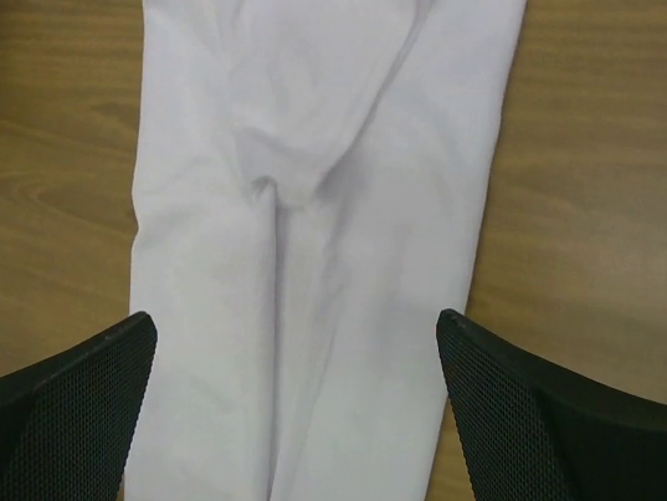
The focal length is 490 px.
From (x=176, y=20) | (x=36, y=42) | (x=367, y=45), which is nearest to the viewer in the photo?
(x=367, y=45)

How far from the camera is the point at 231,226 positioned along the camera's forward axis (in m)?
0.32

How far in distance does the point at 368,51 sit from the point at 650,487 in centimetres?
27.3

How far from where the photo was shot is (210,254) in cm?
33.1

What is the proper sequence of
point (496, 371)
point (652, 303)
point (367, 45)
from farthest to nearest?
point (367, 45) → point (652, 303) → point (496, 371)

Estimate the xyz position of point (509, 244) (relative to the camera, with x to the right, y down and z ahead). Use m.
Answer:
(0.095, -0.003, 0.266)

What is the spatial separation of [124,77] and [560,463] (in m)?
0.37

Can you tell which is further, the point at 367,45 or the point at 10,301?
the point at 10,301

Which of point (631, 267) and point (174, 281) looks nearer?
point (631, 267)

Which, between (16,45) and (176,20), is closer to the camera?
(176,20)

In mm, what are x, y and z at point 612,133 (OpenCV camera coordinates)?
(139, -58, 248)

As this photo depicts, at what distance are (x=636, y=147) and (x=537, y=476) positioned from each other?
21.6 cm

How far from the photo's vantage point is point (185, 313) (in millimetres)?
340

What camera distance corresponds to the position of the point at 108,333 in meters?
0.12

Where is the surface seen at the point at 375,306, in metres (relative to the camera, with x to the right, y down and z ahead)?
(0.025, 0.033, 0.292)

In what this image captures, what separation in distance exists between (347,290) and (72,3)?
308 millimetres

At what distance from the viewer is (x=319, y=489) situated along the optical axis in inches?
12.17

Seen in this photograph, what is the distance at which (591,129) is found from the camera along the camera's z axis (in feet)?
0.82

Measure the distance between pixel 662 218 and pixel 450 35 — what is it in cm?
14.4

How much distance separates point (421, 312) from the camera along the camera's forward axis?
28.3 cm

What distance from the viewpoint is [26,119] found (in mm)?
389

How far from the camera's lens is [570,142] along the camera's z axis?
0.25 metres

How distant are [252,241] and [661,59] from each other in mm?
241
